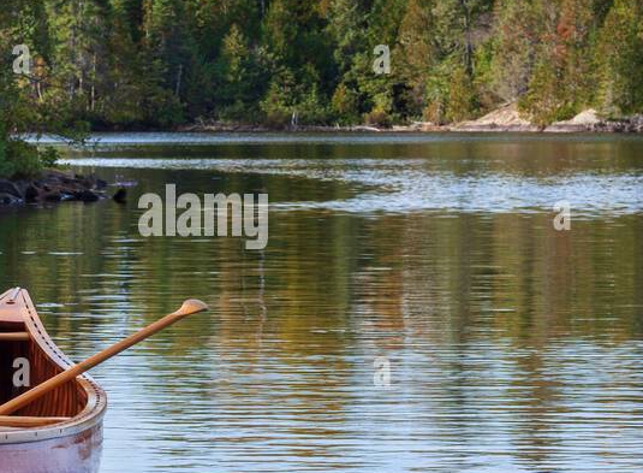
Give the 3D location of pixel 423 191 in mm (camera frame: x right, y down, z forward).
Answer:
(3341, -1456, 60012)

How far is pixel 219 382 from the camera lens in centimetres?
2141

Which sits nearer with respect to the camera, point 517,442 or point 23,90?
point 517,442

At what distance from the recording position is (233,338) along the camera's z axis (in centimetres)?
2509

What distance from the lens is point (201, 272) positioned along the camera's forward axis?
34.5 metres

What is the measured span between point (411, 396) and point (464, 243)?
20.4 metres

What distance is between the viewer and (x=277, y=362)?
2294 centimetres

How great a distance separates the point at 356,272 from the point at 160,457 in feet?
58.5

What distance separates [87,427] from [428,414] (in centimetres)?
642

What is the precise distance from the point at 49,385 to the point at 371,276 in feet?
64.3

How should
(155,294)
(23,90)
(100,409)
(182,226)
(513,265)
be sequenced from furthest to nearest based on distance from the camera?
(23,90), (182,226), (513,265), (155,294), (100,409)

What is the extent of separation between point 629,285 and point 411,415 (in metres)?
13.8

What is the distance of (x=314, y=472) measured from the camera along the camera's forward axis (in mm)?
16225

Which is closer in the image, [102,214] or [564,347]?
[564,347]

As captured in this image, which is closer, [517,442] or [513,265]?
[517,442]

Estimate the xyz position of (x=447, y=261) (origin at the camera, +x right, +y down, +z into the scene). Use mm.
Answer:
(2524, 509, 36677)

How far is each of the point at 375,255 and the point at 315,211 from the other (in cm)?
1342

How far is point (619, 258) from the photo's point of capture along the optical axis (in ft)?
121

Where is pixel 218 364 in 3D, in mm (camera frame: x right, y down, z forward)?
(-1301, 1605, 22811)

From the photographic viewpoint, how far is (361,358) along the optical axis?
23.4 meters

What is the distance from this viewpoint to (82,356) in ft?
75.4

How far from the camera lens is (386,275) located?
33955 mm

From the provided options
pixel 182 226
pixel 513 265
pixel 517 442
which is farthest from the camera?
pixel 182 226
